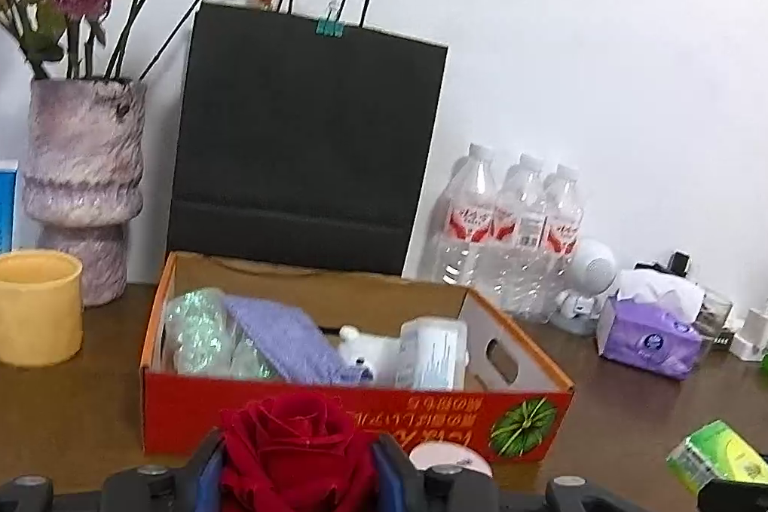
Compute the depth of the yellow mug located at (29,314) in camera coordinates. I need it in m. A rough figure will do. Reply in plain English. Seen from the camera, the yellow mug located at (29,314) lies at a depth of 0.44 metres.
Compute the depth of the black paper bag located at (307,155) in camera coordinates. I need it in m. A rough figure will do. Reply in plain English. Seen from the camera, the black paper bag located at (307,155) lies at a depth of 0.55 metres.
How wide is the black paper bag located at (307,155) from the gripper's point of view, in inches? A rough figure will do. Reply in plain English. The estimated width of the black paper bag located at (307,155) is 10 inches.
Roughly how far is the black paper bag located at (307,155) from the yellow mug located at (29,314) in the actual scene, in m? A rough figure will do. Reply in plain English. The direct distance between the black paper bag located at (307,155) and the yellow mug located at (29,314) works out to 0.31 metres.
